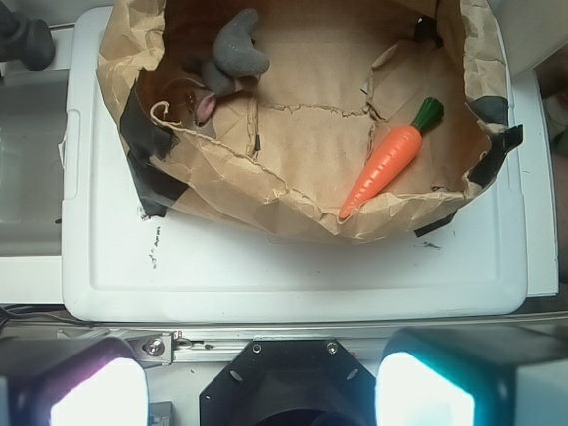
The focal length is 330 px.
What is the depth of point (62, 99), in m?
0.317
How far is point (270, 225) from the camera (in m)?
0.185
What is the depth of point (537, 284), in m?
0.272
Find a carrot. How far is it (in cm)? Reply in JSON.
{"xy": [399, 148], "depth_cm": 26.2}
